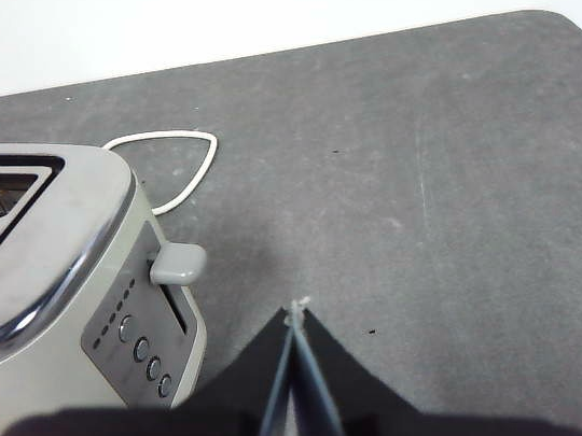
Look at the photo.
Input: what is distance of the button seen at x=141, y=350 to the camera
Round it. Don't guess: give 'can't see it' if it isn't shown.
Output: about 28 cm
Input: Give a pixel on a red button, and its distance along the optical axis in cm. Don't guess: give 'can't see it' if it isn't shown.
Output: can't see it
